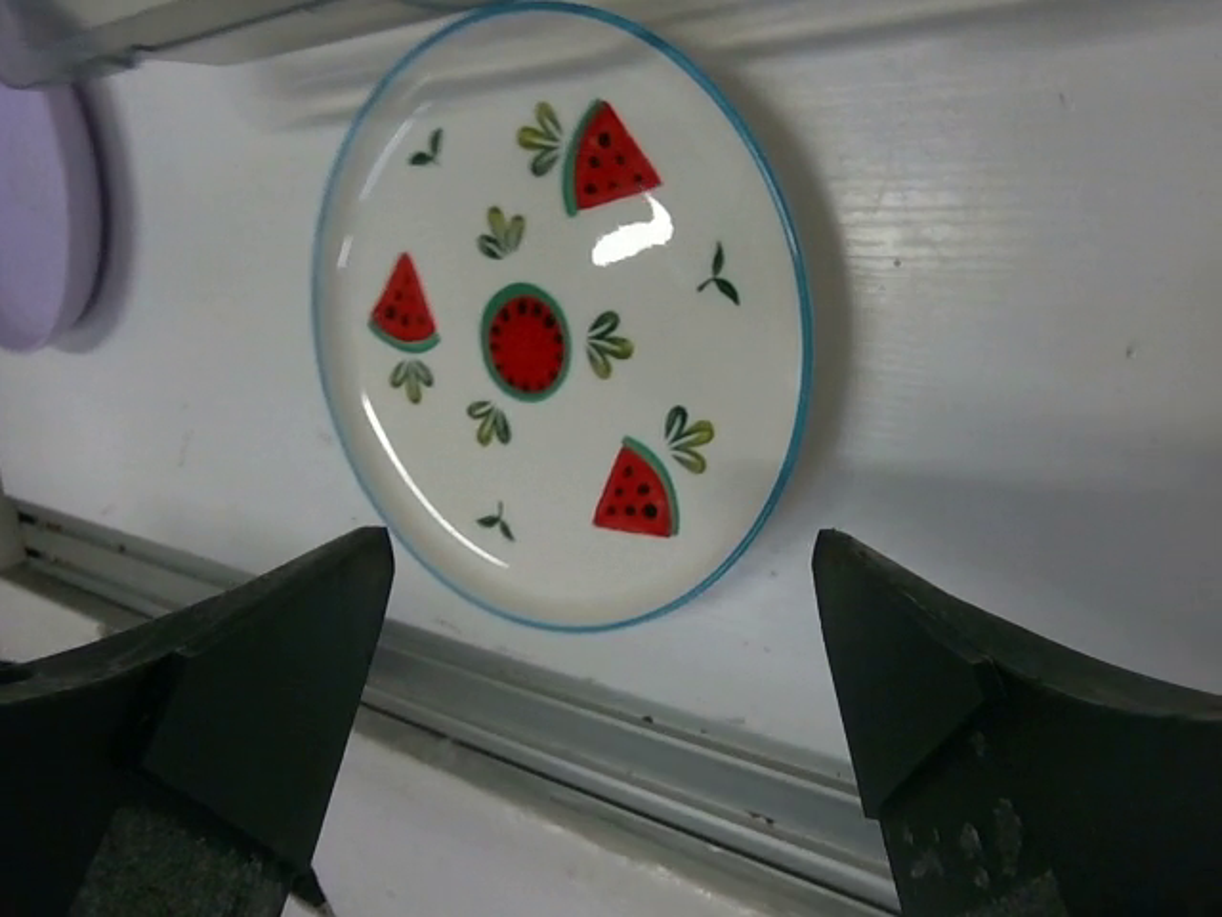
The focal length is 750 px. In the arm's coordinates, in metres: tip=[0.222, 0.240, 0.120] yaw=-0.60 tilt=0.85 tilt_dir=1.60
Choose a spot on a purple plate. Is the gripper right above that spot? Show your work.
Purple plate: at (62, 214)
Where the gripper would land: (774, 465)
Gap right in the picture ≈ -0.432 m
Gap up in the picture ≈ 0.092 m
Picture right, in the arm's axes = (cos(yaw), sin(yaw)) = (cos(-0.60), sin(-0.60)) = (0.825, -0.565)
Picture up, in the arm's axes = (-sin(yaw), cos(yaw)) = (0.565, 0.825)
Move = gap right × picture right + gap up × picture up = -0.432 × (0.825, -0.565) + 0.092 × (0.565, 0.825) = (-0.304, 0.320) m
New position = tip + move = (0.222, 0.240) + (-0.304, 0.320) = (-0.082, 0.560) m
Length of the move = √((-0.304)² + 0.320²) = 0.441 m
Lined up (within 0.02 m)? 0.441 ≥ 0.02, so no
